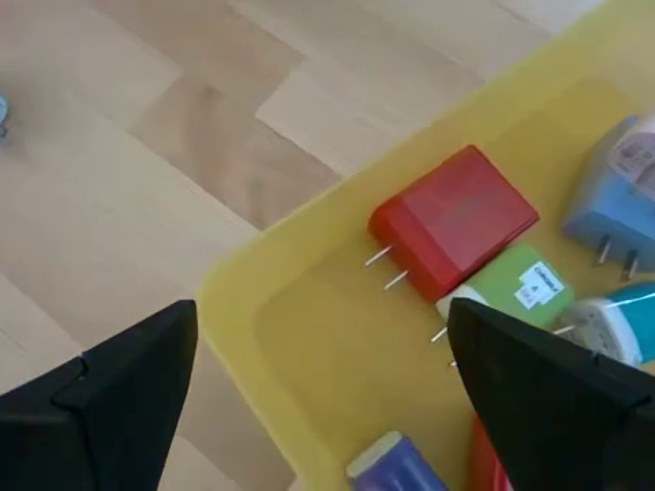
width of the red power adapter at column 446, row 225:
5.8 cm
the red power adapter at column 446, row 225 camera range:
18.3 cm
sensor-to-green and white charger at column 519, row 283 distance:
17.2 cm
